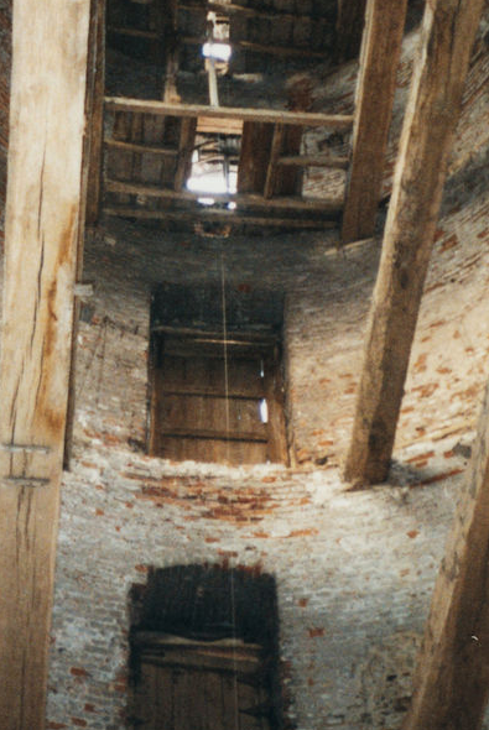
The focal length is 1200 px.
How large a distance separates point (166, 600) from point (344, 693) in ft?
3.98

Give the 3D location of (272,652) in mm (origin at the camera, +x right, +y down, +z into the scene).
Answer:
(143, 1486, 6365)

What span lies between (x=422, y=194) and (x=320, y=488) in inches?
80.8

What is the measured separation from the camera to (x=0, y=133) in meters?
9.21

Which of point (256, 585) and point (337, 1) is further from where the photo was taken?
point (337, 1)

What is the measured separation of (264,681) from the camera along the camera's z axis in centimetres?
642

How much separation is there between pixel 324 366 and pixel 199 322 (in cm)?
121

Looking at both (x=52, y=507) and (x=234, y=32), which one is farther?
(x=234, y=32)

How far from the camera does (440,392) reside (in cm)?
733

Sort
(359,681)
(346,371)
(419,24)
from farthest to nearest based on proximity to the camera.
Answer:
(419,24) > (346,371) > (359,681)

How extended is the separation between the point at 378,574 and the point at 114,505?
61.1 inches

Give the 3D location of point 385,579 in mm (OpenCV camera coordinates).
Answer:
(727, 1108, 6373)

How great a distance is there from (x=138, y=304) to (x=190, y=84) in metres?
3.47

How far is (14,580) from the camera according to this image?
4032 mm

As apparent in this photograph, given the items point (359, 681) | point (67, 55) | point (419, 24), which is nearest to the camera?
point (67, 55)

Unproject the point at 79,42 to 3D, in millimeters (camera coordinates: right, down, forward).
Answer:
(-464, -910, 3317)

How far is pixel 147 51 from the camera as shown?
11489mm

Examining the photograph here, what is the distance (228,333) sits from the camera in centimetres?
883

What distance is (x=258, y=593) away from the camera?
21.6 feet

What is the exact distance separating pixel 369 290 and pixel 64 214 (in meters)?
5.20

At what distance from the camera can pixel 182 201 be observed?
30.8 ft

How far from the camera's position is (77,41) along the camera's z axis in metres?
3.31

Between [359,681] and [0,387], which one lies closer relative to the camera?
[0,387]
